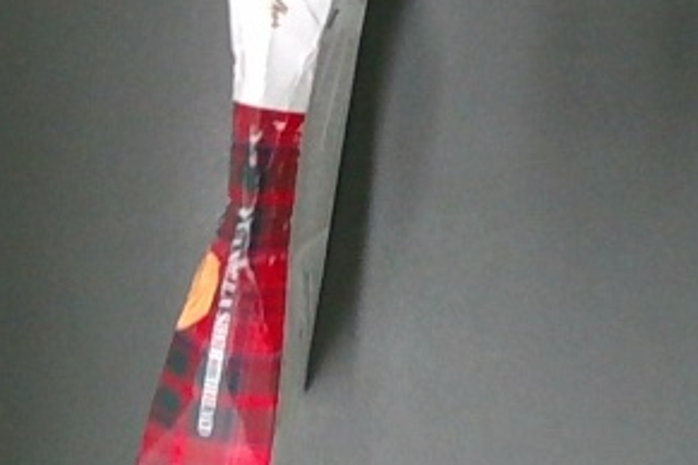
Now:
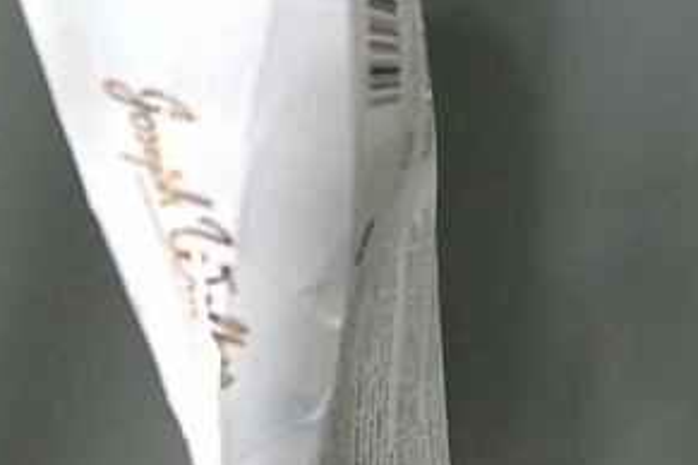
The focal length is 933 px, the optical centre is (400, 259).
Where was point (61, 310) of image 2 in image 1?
out of view
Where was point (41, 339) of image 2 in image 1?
out of view
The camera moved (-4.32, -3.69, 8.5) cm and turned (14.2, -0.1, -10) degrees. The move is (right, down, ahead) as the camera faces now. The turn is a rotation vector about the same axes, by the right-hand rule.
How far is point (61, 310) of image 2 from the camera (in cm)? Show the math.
Same point in image 1: out of view, so can't triangulate
Depth by eye ~ 29.9 cm
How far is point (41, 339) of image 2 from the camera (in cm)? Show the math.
Same point in image 1: out of view, so can't triangulate
Depth by eye ~ 30.0 cm
